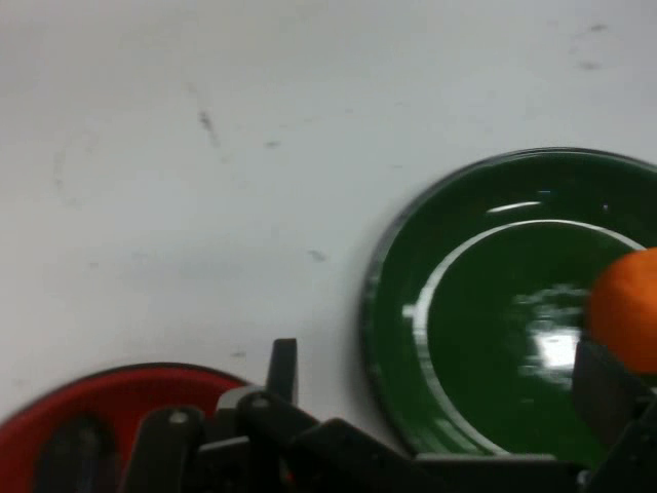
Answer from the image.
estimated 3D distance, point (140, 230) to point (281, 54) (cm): 18.3
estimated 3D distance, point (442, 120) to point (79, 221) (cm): 26.9
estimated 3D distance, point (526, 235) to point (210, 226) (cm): 20.8
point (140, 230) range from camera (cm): 43.4
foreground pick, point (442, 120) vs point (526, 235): point (526, 235)
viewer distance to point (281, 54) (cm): 50.0
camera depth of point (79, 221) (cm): 44.5
